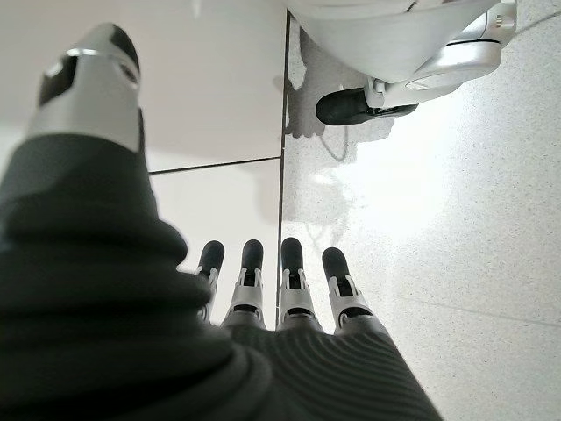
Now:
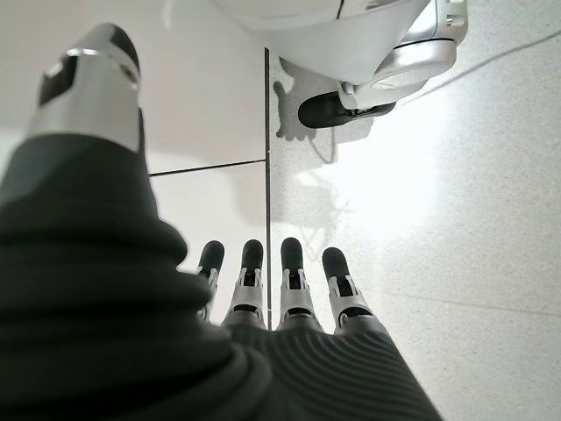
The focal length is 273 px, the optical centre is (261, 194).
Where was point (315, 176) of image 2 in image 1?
[329, 175]
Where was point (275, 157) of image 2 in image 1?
[290, 154]
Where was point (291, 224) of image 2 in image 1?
[303, 223]
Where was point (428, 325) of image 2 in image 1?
[438, 332]
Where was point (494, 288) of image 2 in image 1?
[510, 298]
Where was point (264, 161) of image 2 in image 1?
[279, 159]
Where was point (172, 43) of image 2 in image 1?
[198, 35]
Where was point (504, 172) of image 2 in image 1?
[528, 179]
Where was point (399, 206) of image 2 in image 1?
[415, 210]
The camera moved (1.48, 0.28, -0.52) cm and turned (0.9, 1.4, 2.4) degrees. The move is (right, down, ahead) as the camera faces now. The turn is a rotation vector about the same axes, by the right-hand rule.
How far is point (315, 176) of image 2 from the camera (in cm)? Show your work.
In image 1: (329, 175)
Lens distortion: small
Corrected for the turn = (329, 175) rotated by (-0.9, -1.4, -2.4) degrees = (321, 177)
Shift in x = 321 - 315 = 6 px, too small to triangulate
Depth ≈ 63.8 cm
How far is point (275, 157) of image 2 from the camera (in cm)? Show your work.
In image 1: (290, 154)
Lens distortion: small
Corrected for the turn = (290, 154) rotated by (-0.9, -1.4, -2.4) degrees = (282, 157)
Shift in x = 282 - 275 = 7 px, too small to triangulate
Depth ≈ 65.8 cm
